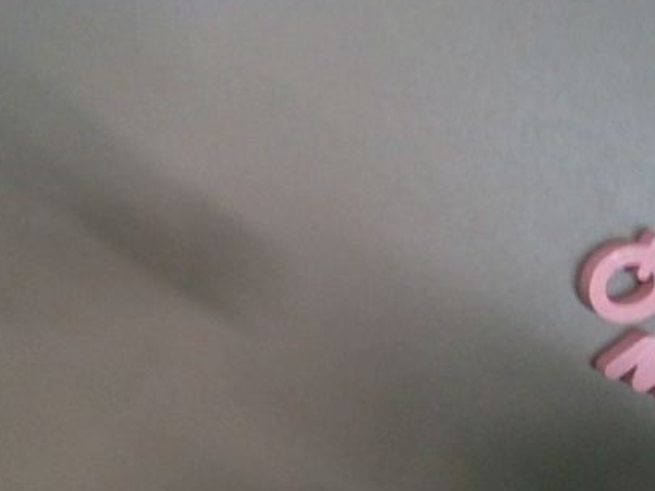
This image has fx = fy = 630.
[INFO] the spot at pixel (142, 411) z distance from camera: 273 millimeters
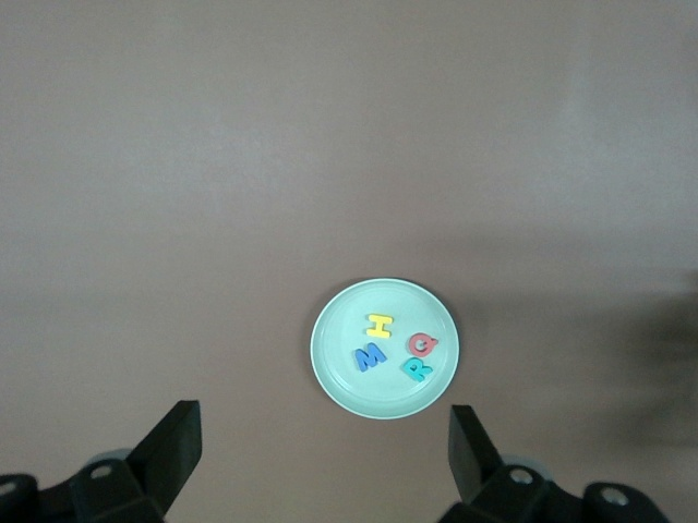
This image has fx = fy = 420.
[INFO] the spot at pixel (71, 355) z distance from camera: 600 millimeters
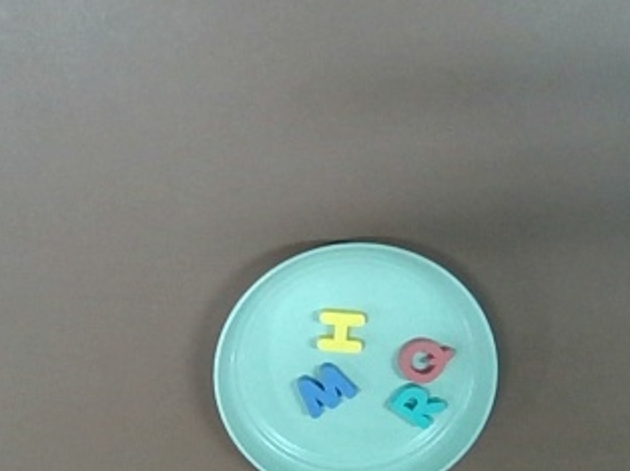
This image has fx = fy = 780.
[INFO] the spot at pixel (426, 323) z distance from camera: 572 millimeters
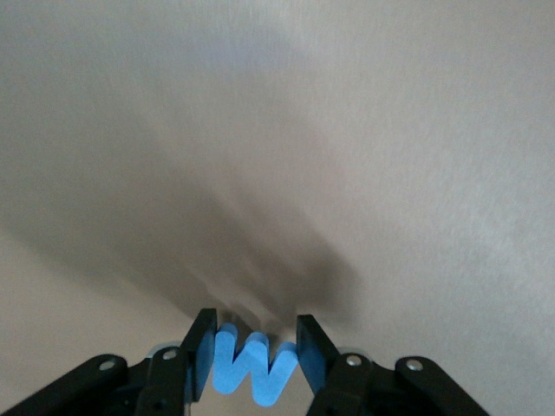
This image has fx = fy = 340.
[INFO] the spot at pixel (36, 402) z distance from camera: 91 millimeters
